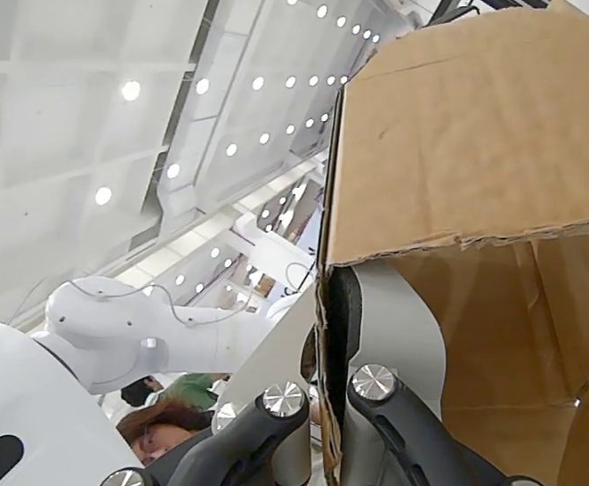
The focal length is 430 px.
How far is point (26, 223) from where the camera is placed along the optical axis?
4305mm

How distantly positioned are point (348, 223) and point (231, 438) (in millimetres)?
54

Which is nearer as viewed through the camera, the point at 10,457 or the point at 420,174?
the point at 420,174

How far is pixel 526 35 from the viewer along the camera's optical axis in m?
0.13

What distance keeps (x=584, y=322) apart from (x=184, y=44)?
521.1cm

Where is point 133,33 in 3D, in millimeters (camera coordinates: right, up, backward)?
(-1514, 1931, -4220)

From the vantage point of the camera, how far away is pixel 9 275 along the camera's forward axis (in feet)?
14.50

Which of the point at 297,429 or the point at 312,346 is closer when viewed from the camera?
the point at 297,429

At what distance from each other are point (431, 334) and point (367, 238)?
2.6 centimetres

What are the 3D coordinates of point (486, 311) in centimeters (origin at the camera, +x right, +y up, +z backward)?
(8.8, -3.2, -19.0)

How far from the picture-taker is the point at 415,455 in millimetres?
69

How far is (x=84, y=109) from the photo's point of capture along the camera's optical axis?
421.7cm

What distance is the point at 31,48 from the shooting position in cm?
357.6

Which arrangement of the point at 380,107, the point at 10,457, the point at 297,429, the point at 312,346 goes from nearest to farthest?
the point at 297,429 → the point at 312,346 → the point at 380,107 → the point at 10,457

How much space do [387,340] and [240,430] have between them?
0.04 m

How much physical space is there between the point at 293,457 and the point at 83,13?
14.795 feet

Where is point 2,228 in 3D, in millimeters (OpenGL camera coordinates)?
(-2654, 120, -4119)

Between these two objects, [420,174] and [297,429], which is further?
[420,174]

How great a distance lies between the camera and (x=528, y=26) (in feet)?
0.42

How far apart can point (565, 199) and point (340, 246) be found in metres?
0.05

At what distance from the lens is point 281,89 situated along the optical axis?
20.979 ft

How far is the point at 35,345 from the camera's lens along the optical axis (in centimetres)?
40.2

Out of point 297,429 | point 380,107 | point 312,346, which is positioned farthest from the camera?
point 380,107
